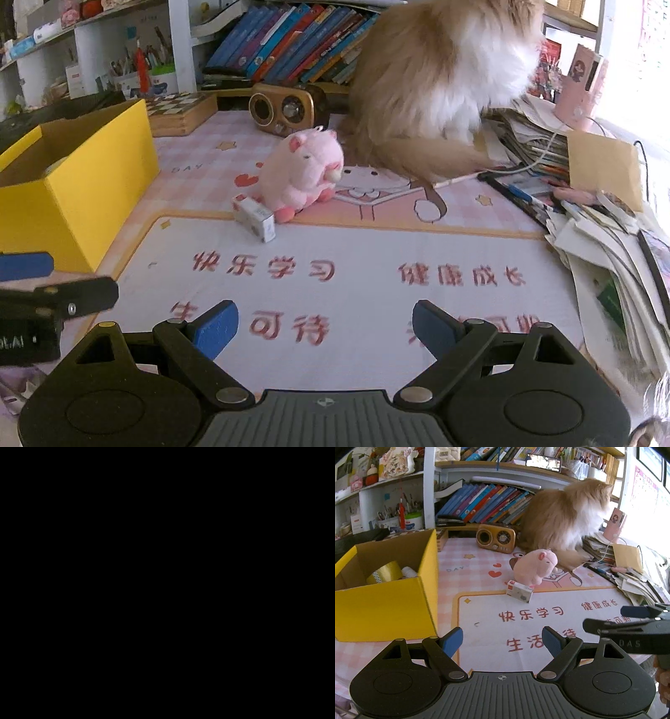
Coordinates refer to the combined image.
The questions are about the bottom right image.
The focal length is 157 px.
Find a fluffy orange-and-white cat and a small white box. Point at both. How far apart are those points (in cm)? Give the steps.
Fluffy orange-and-white cat: at (567, 516), depth ~ 44.1 cm
Small white box: at (520, 591), depth ~ 31.4 cm
Difference in the image plane ~ 30.5 cm
Depth difference = 44.1 - 31.4 = 12.7 cm
Straight-line distance = sqrt(difference in the image plane**2 + depth difference**2) = sqrt(30.5**2 + 12.7**2) = 33.0 cm
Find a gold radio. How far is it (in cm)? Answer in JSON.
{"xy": [495, 541], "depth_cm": 48.5}
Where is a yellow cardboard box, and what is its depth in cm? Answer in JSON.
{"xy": [385, 589], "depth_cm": 15.0}
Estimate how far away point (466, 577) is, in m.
0.37
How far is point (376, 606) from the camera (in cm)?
15.8
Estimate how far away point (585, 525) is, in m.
0.45
